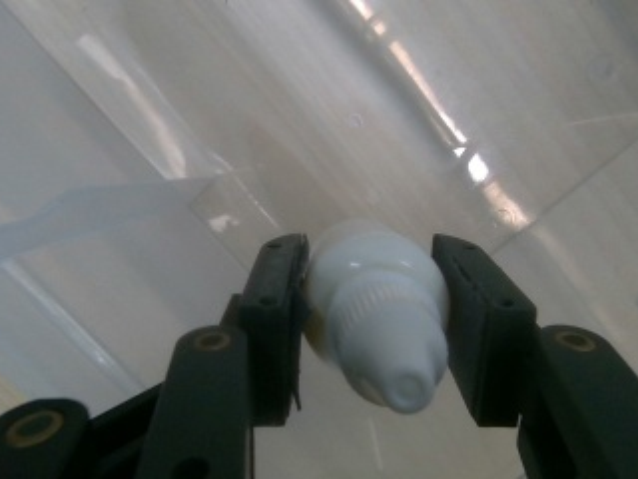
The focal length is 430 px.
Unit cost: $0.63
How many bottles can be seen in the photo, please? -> There is one bottle.
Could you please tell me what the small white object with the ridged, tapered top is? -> It is a small white bottle with a ribbed cap.
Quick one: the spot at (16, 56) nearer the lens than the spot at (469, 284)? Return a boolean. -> False
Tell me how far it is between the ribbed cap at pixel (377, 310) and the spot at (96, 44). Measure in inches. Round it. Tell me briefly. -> About 6 inches apart.
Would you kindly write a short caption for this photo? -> Robot gripper holding a small white bottle
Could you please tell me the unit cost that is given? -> $0.63
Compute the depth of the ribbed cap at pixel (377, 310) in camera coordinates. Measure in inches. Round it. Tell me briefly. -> Maybe 3 inches.
